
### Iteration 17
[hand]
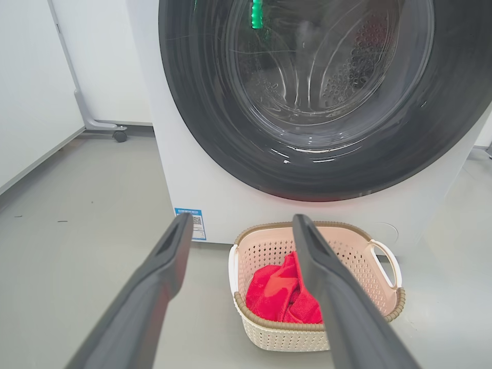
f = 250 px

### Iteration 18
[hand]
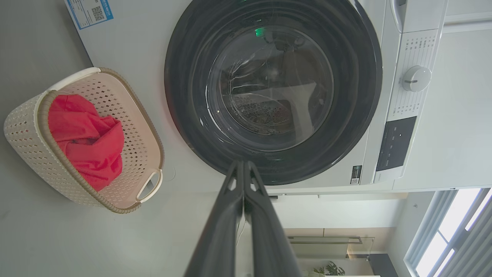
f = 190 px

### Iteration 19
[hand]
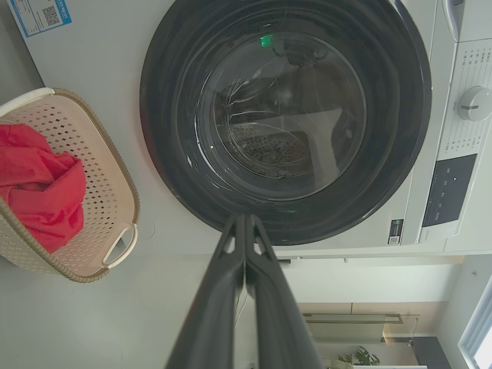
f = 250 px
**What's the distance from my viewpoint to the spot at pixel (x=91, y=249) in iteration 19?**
Estimated at 0.424m.

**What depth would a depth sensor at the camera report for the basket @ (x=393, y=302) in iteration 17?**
Around 0.393m.

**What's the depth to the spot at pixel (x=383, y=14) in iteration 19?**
Approximately 0.310m.

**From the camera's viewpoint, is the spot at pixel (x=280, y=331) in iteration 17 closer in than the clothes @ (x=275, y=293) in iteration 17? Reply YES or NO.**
YES

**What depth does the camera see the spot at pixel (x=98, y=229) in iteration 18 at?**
0.459m or so.

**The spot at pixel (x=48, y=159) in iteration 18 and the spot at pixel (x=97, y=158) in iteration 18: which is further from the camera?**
Looks like the spot at pixel (x=97, y=158) in iteration 18.

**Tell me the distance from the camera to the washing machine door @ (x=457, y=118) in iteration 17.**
The washing machine door @ (x=457, y=118) in iteration 17 sits about 0.338m away.

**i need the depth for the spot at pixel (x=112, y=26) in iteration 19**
Maybe 0.364m.

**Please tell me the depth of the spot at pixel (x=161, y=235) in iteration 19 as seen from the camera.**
The camera is 0.578m from the spot at pixel (x=161, y=235) in iteration 19.

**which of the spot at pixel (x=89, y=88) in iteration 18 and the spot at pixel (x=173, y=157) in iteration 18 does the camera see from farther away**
I think the spot at pixel (x=173, y=157) in iteration 18.

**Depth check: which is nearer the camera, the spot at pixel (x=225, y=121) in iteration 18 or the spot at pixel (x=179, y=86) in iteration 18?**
It looks like the spot at pixel (x=179, y=86) in iteration 18 is nearer.

